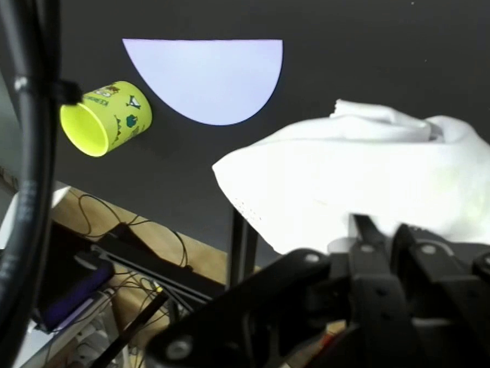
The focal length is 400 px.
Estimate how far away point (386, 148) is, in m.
0.160
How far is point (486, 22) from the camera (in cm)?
39.6
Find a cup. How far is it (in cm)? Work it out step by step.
Location: (102, 122)
Opposite edges: (68, 138), (145, 97)
Size in pixels = sqrt((145 - 68)^2 + (138 - 97)^2) = 87 px
Physical size: about 12.7 cm
Distance = focal length * physical size / size in pixels = 400 * 12.7 / 87 = 58.4 cm
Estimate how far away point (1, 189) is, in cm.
160.4
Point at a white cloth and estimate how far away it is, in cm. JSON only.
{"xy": [393, 167], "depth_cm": 15.7}
